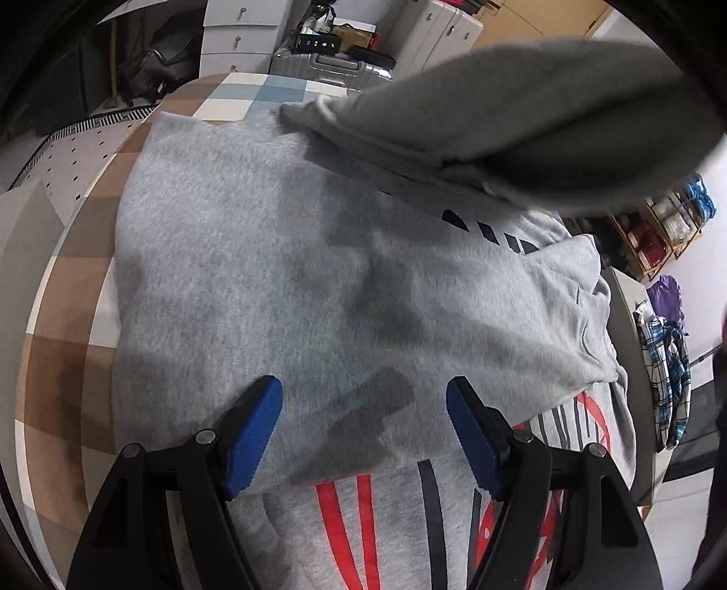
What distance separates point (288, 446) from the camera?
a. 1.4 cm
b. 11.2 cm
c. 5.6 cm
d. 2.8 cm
b
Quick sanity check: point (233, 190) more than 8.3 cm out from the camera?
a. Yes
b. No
a
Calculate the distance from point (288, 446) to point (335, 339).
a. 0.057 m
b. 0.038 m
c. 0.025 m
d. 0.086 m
a
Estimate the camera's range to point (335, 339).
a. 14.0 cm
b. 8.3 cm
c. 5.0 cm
a
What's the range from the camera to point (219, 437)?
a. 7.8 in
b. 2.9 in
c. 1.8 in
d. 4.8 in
b
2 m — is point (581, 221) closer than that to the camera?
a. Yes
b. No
a
